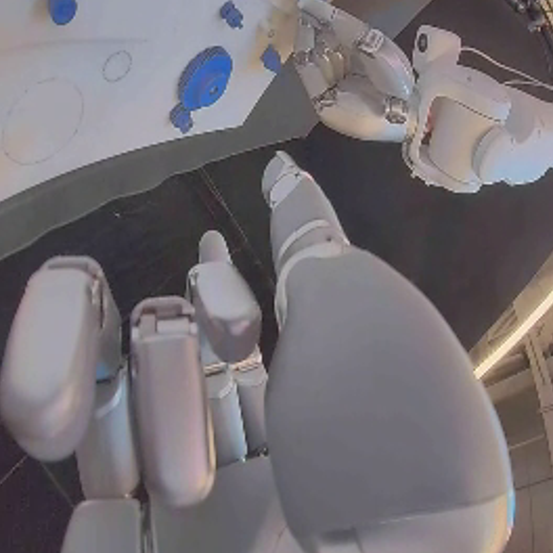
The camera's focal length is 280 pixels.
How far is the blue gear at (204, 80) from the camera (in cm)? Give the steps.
Real size ≈ 6.0 cm
Opposite edges: (181, 104), (229, 56)
Size in the image = sqrt((229 - 181)^2 + (104 - 56)^2) = 68 px
Distance = focal length * real size / size in the image = 280 * 6.0 / 68 = 24.7 cm
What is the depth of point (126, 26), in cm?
13.3
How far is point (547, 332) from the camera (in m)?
2.299
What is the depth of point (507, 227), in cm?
103.9
